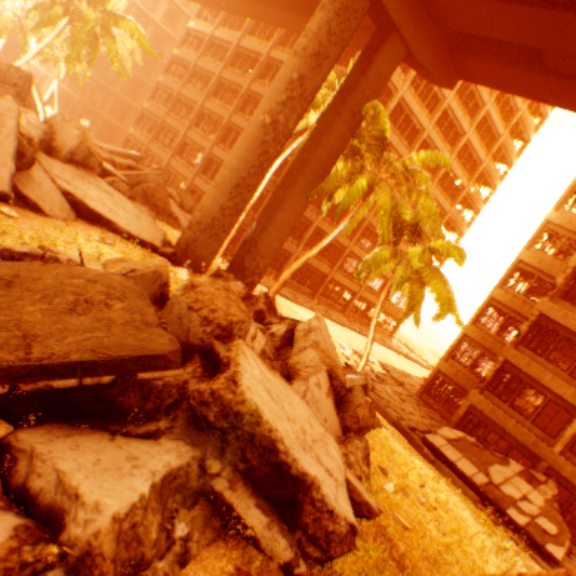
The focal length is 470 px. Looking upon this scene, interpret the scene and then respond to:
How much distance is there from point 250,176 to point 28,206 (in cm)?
830

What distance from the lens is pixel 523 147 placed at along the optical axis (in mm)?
51234

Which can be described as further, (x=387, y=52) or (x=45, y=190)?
(x=387, y=52)

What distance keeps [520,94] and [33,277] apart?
73.7 feet

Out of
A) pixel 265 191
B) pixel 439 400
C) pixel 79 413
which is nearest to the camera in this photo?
pixel 79 413

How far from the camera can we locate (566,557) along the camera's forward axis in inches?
678

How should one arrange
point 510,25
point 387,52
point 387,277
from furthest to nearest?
point 387,277 → point 387,52 → point 510,25

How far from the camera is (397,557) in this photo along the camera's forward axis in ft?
28.5

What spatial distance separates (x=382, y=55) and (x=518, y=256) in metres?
15.9

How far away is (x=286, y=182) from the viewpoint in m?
22.8

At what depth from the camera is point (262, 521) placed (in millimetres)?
6160

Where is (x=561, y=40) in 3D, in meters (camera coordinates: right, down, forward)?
(9.87, -8.75, 17.05)

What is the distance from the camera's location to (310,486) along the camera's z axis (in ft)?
21.0

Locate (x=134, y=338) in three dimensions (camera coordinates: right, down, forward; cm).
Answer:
(-177, 64, 585)

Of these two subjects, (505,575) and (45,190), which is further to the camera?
(45,190)

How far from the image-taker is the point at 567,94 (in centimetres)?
1936

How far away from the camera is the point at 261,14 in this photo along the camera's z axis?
36.9 meters

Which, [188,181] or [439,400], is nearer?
[439,400]

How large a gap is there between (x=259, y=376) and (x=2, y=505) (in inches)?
138

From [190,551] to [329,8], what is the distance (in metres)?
20.2

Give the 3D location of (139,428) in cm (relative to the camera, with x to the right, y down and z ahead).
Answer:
(-206, 204, 687)

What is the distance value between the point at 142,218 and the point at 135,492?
17.4 meters

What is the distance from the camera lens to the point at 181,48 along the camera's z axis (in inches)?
2084
